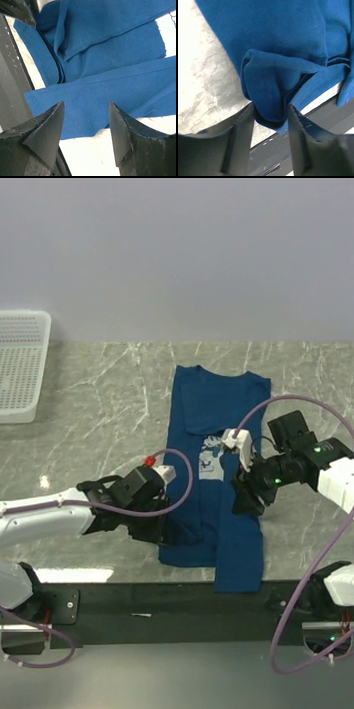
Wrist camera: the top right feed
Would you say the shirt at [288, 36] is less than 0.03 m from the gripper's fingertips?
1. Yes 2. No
2. No
